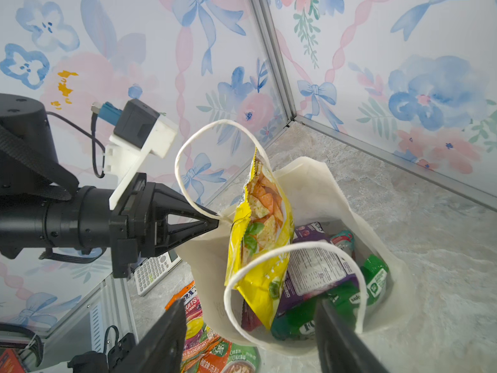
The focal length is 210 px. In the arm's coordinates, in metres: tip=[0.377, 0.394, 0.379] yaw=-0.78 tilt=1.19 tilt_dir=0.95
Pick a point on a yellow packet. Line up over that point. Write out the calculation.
Yellow packet: pixel (263, 223)
Where the gripper would land: (333, 362)
Offset right in the image: about -0.019 m
Offset up in the image: about 0.086 m
Image right, in the arm's axes = (cos(yaw), sin(yaw)) = (cos(-0.78), sin(-0.78)) = (0.711, -0.703)
Image up, in the arm's axes = (-sin(yaw), cos(yaw)) = (0.703, 0.711)
Move = offset right * image right + offset up * image up = -0.019 * (0.711, -0.703) + 0.086 * (0.703, 0.711) = (0.047, 0.075) m
Goal = tip + move = (0.377, 0.394) + (0.047, 0.075) = (0.424, 0.469) m
Distance to move = sqrt(0.047^2 + 0.075^2) = 0.089 m
Lined up before the move (within 0.02 m)? 0.089 >= 0.02, so no
